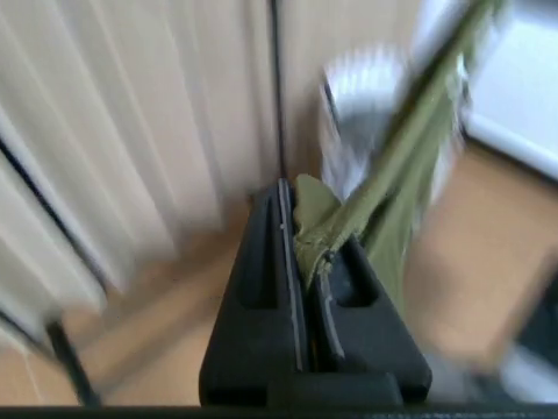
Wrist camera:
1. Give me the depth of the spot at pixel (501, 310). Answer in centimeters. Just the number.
111.7
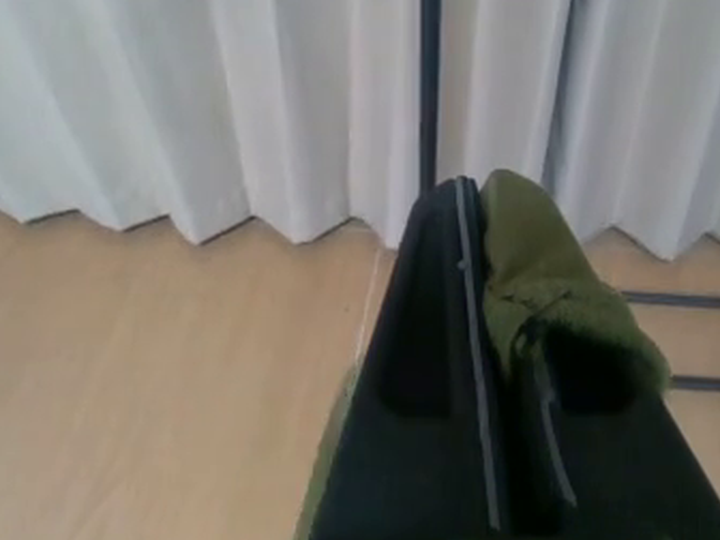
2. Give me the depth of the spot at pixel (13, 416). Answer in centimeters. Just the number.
115.0
